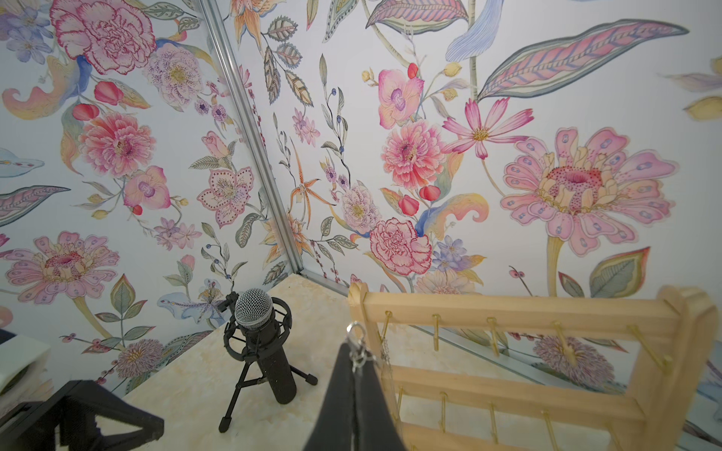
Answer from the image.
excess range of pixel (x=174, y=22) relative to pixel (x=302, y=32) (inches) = 4.2
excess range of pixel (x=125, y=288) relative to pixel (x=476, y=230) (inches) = 7.3
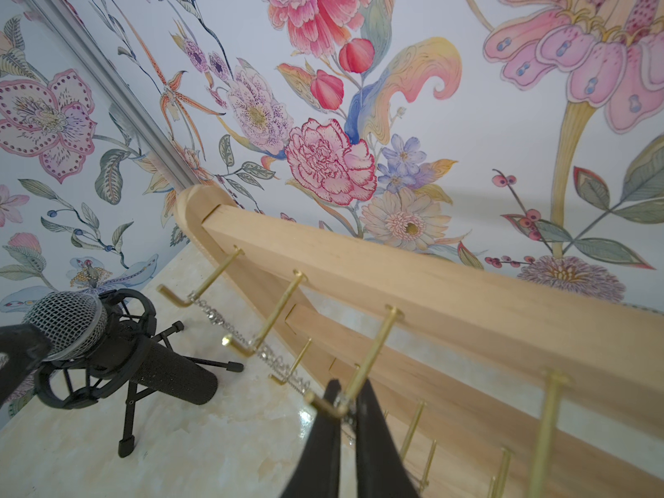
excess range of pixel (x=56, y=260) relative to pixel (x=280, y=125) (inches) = 7.2
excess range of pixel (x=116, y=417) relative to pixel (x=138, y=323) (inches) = 6.2
